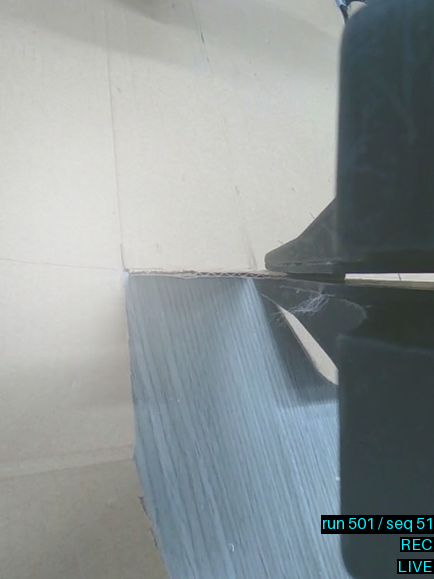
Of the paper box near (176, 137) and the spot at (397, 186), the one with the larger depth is the paper box near (176, 137).
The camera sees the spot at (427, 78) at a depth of 30mm.
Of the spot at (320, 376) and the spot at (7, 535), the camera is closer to the spot at (7, 535).
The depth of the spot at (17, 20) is 173mm.
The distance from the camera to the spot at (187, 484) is 133mm.
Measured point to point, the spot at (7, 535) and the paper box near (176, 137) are 165mm apart.
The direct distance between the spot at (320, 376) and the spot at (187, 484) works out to 77mm.
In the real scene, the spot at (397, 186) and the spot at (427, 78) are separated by 8mm, point to point.
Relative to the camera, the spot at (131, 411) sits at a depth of 133mm.
